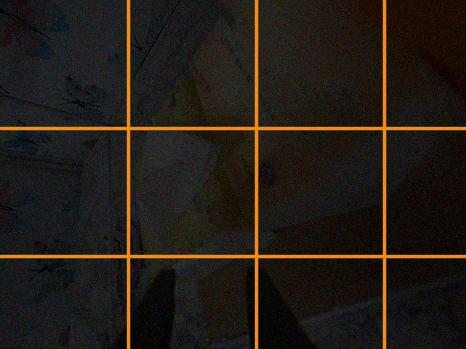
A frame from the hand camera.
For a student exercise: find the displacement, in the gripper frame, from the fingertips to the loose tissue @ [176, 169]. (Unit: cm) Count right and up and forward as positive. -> -1.8, 1.7, 6.0
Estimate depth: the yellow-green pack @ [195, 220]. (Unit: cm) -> 13.2
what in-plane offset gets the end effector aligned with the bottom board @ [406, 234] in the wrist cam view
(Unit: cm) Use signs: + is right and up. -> 8.6, 1.5
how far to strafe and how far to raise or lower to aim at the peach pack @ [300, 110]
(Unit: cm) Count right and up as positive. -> 4.1, 6.0
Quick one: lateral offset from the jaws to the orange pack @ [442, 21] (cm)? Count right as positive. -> 5.7
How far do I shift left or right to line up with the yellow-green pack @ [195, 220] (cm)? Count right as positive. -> -0.6
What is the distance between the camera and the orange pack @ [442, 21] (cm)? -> 5.5
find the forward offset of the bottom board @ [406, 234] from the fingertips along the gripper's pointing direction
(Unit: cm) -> 1.2
